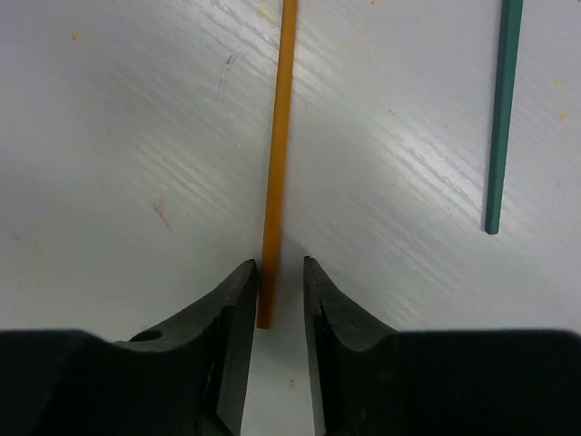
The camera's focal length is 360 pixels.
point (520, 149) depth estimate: 13.2 cm
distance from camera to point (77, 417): 3.3 cm
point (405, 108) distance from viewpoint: 13.1 cm
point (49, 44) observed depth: 13.1 cm
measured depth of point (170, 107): 13.5 cm
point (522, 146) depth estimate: 13.2 cm
